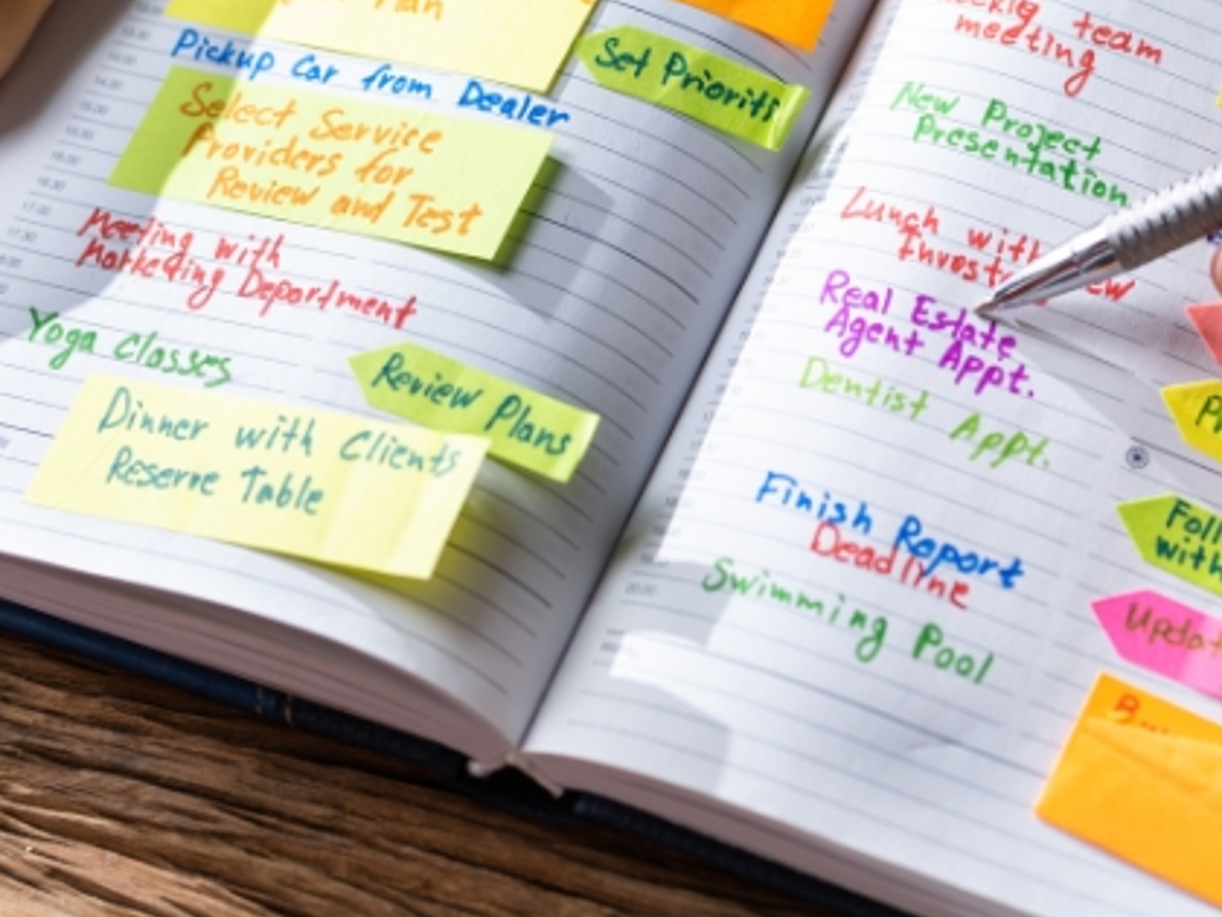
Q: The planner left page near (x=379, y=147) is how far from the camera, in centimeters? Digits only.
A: 53.1
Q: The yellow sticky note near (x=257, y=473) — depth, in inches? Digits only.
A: 19.7
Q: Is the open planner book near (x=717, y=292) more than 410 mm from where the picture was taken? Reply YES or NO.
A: YES
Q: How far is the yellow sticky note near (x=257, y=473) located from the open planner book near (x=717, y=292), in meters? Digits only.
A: 0.077
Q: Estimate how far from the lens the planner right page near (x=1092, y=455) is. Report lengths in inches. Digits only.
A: 19.7
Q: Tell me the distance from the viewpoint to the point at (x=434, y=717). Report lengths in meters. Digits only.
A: 0.491
